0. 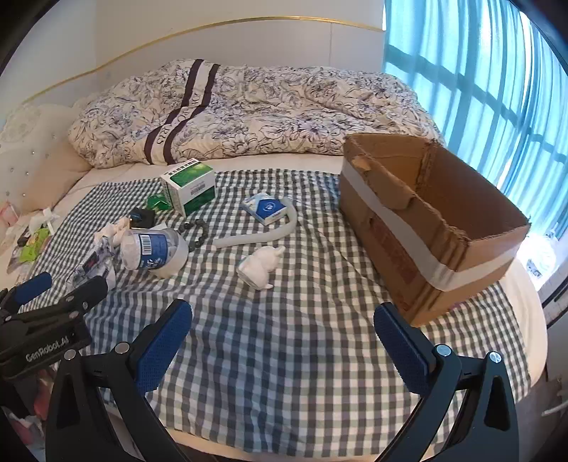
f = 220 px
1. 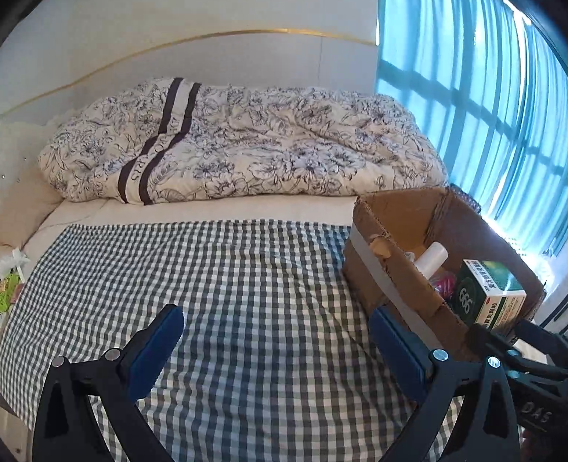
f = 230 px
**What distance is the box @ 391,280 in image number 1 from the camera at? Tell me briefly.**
Around 230 mm.

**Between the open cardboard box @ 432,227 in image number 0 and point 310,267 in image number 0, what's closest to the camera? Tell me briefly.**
the open cardboard box @ 432,227 in image number 0

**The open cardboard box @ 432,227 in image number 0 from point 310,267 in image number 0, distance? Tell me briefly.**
Looks like 188 mm.

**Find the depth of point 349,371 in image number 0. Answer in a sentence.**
It's 208 mm away.

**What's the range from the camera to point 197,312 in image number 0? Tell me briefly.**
About 263 mm.

